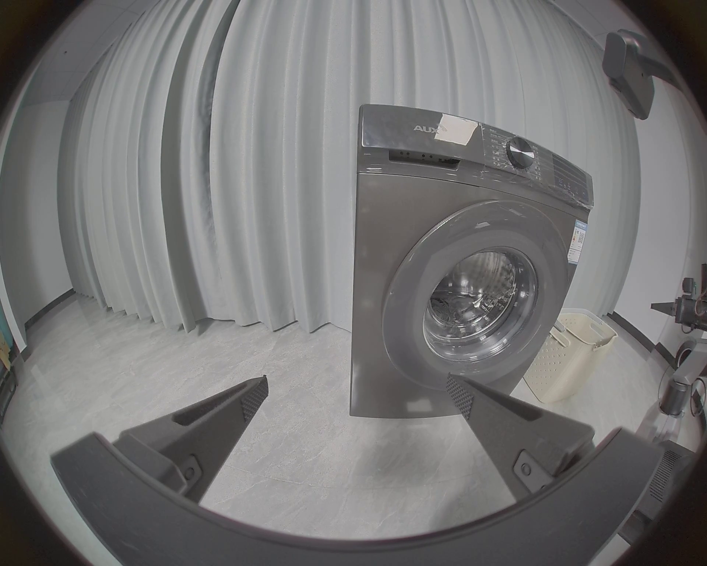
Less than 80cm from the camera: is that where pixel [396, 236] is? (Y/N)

Y.

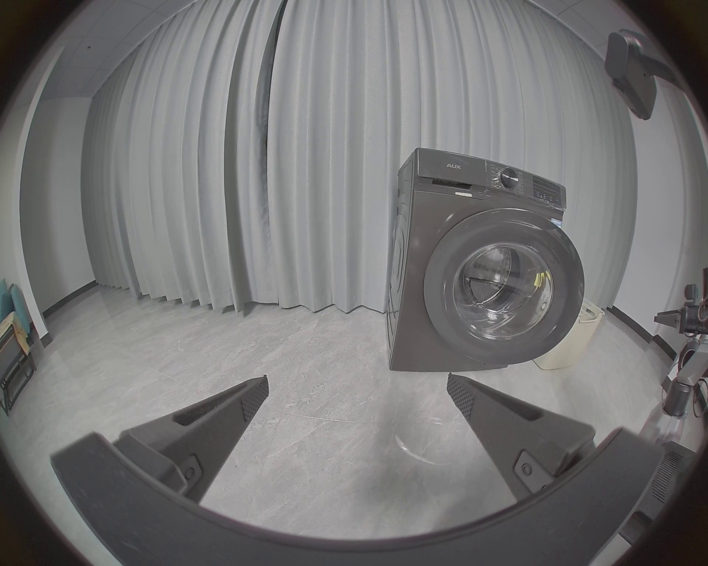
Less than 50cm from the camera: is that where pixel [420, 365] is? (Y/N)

N.

